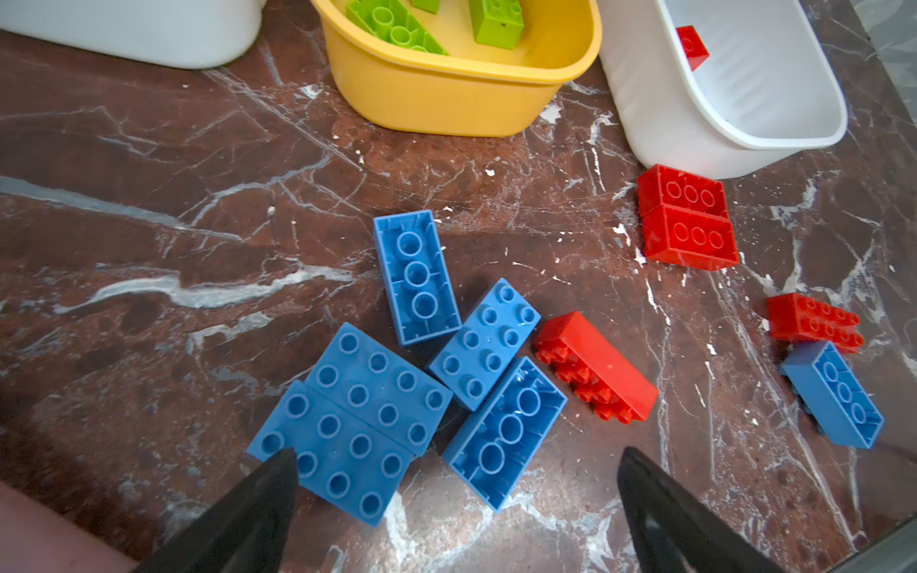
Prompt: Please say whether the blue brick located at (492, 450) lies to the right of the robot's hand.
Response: yes

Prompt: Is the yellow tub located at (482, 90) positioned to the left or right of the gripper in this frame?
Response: right

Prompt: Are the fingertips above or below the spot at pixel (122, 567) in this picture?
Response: above

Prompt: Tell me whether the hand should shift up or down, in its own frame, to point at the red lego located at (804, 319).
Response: down

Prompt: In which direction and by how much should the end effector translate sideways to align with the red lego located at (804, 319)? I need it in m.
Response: right by 0.265

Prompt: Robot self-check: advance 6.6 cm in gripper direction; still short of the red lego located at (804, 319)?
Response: yes

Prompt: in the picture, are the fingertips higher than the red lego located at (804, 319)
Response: no

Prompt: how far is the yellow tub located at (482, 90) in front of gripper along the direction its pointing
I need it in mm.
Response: 138

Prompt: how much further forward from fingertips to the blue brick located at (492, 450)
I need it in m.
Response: 0.048

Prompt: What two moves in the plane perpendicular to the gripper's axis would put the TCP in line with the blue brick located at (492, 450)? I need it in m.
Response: right by 0.019; down by 0.054

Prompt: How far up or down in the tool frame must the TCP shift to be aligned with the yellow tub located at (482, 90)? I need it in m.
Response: up by 0.098

